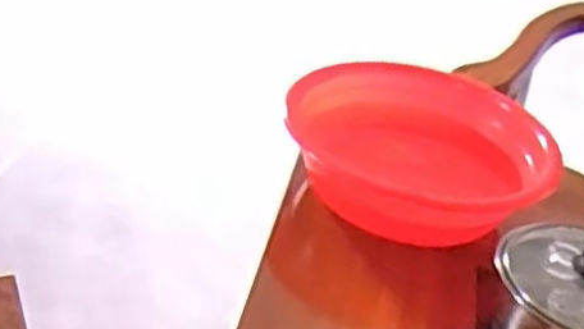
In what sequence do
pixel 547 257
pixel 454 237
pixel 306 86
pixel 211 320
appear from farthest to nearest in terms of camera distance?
1. pixel 211 320
2. pixel 306 86
3. pixel 454 237
4. pixel 547 257

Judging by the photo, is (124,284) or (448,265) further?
(124,284)

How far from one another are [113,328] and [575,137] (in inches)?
39.60

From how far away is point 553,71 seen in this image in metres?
1.66

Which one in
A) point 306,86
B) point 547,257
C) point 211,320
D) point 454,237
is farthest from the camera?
point 211,320

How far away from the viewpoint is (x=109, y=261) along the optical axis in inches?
69.48

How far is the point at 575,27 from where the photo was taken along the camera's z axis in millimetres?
1670

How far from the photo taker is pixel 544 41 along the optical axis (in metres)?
1.65

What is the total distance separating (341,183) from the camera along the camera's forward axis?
940 mm

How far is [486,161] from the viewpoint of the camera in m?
1.05

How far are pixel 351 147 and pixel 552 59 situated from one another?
2.436 ft

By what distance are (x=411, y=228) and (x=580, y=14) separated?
37.56 inches

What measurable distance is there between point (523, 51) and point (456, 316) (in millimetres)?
867

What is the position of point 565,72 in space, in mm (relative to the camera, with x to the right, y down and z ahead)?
(527, -181, 1681)

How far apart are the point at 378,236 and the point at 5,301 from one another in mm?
576

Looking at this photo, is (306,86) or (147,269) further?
(147,269)

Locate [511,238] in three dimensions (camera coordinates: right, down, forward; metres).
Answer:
(0.210, 0.070, 0.844)

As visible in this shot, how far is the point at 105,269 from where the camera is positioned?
1.76 m

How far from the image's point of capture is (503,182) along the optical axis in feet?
3.43

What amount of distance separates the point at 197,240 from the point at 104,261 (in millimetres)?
220

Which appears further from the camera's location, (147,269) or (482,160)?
(147,269)

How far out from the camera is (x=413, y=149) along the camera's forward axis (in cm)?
107.4

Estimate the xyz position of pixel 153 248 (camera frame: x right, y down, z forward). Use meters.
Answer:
(-0.290, 0.176, 1.758)
